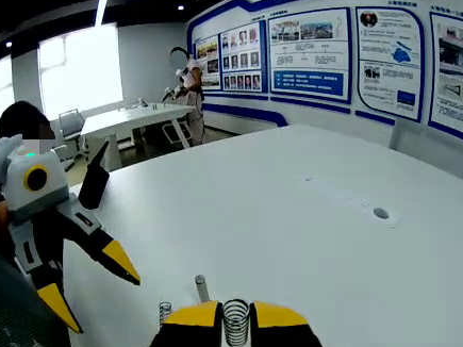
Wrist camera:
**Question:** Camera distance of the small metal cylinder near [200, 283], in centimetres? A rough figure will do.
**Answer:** 23

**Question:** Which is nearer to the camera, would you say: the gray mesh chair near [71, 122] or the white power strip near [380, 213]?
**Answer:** white power strip

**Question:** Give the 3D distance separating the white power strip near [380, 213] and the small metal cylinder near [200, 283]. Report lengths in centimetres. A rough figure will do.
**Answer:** 41

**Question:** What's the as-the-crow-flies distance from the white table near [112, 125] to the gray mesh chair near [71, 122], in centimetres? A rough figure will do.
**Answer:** 249

